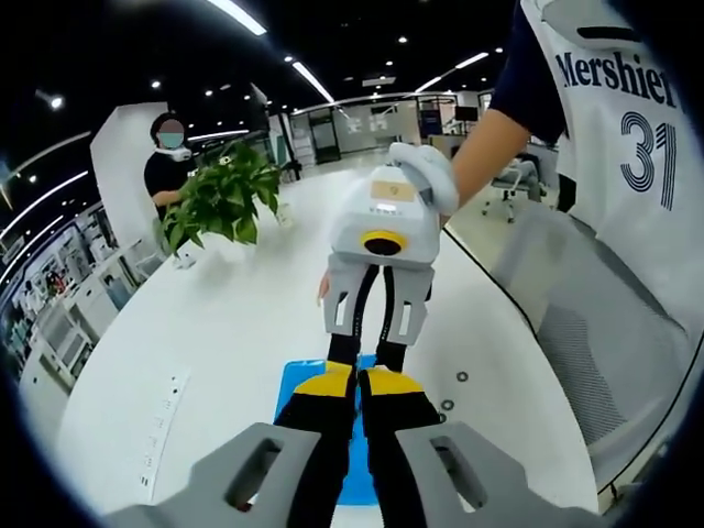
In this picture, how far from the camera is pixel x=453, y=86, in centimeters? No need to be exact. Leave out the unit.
444
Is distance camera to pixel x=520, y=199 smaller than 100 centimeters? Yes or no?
no
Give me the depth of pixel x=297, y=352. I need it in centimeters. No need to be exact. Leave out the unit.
33
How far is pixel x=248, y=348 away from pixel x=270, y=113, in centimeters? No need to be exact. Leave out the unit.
200
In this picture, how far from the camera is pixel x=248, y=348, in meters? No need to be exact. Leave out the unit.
0.35
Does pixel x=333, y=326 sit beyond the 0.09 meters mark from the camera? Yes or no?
yes
